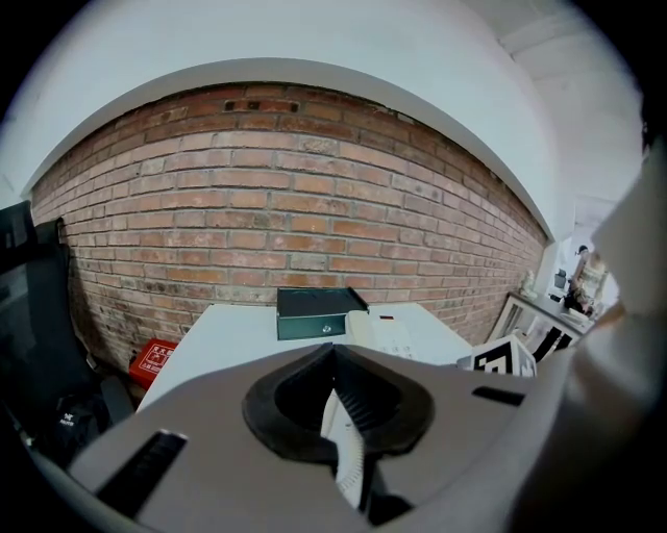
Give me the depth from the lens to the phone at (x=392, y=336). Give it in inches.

Measured from the camera, the phone at (x=392, y=336) is 13.2 inches away.

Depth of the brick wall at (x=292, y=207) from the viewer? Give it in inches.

From the viewpoint of this photo, the brick wall at (x=292, y=207) is 16.8 inches away.

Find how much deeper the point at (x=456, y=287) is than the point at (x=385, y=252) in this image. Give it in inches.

From the viewpoint, the point at (x=456, y=287) is farther than the point at (x=385, y=252) by approximately 6.1 inches.

